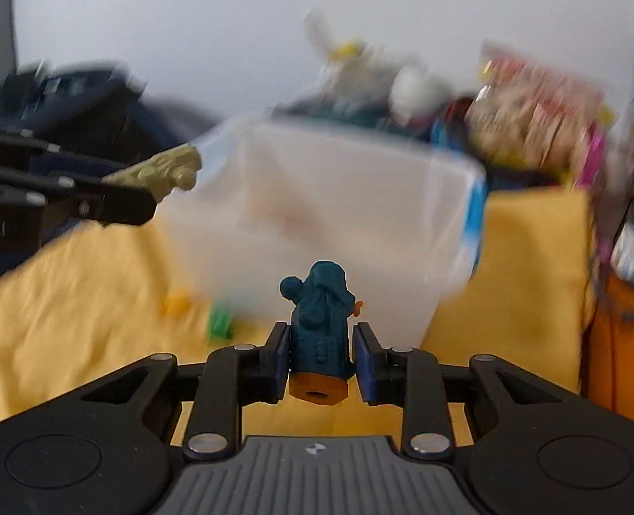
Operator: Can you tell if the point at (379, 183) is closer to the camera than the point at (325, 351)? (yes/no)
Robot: No.
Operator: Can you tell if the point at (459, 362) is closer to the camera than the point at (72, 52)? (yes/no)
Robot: Yes.
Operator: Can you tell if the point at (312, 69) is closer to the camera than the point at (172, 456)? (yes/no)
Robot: No.
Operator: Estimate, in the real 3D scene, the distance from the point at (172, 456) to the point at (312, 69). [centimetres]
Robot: Roughly 85.4 centimeters.
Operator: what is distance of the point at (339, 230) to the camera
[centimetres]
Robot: Roughly 44.0 centimeters.
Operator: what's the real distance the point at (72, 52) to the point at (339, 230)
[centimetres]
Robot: Roughly 156.4 centimeters.
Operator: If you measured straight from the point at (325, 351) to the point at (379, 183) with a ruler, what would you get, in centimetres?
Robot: Roughly 29.1 centimeters.
